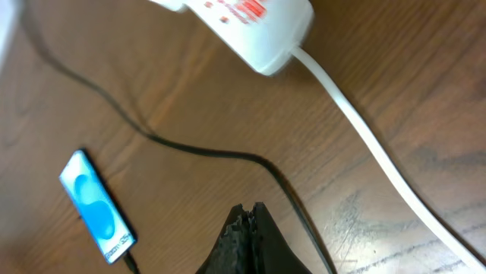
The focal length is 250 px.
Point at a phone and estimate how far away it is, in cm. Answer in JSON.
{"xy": [114, 236], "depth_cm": 32.6}
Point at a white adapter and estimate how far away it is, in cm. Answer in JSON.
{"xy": [260, 26], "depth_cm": 19.1}
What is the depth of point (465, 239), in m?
0.164
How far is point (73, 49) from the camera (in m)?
0.339
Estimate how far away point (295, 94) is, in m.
0.208
